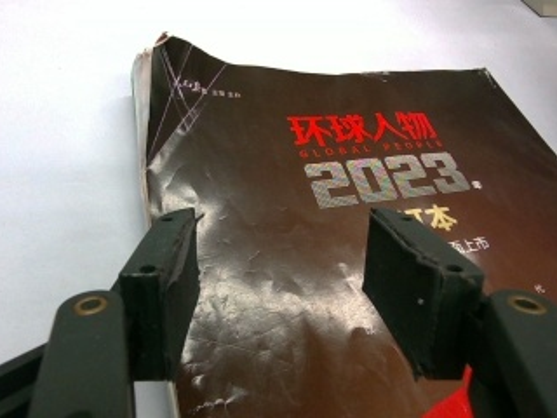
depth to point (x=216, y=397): 4.3 in
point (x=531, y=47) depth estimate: 11.6 in
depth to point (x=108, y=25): 8.0 in
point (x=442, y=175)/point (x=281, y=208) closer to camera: point (x=281, y=208)
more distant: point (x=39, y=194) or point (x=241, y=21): point (x=241, y=21)
